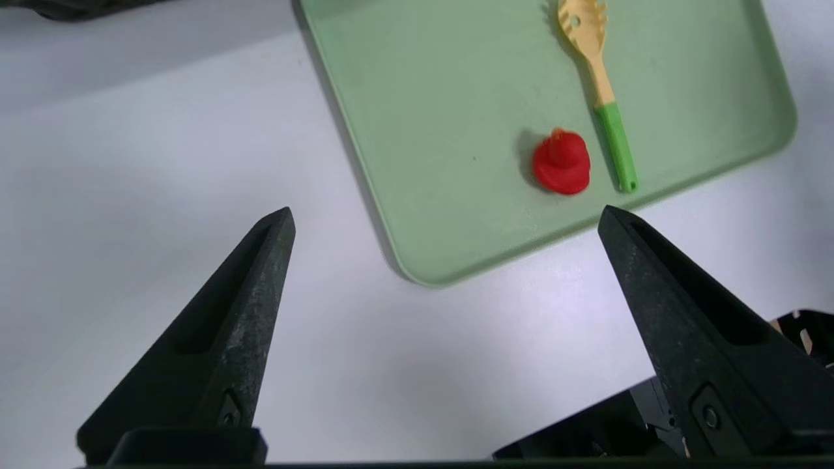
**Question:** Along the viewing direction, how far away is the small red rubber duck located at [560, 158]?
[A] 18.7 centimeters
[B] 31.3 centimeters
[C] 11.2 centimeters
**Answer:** B

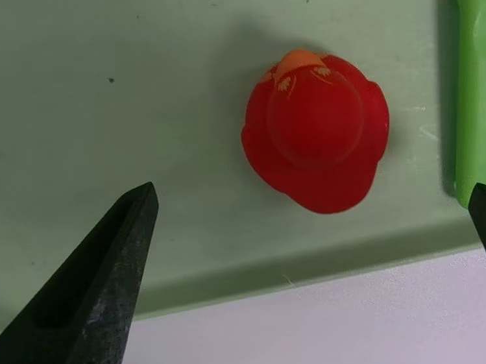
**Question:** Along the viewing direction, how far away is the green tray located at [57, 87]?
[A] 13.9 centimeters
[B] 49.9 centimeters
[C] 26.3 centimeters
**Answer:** A

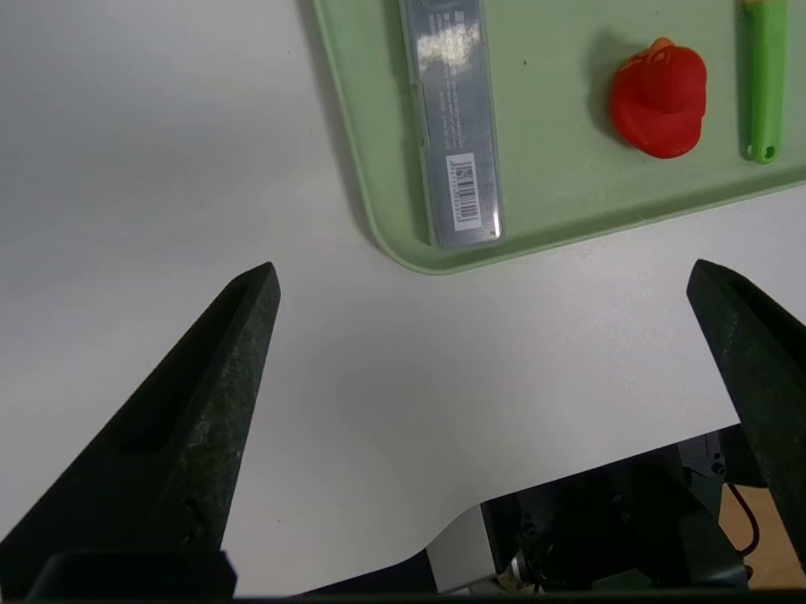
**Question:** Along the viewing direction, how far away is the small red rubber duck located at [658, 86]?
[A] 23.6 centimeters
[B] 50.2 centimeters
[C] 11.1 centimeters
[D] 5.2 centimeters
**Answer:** A

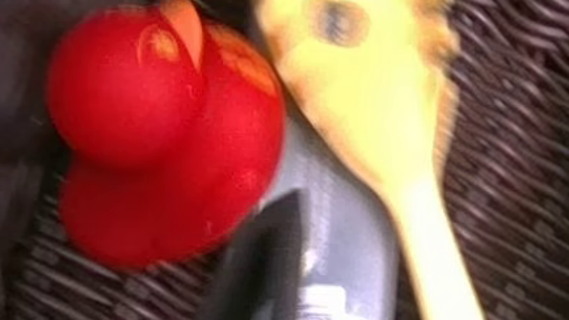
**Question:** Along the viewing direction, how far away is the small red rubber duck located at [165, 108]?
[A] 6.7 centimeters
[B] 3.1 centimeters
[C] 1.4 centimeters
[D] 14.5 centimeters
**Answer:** D

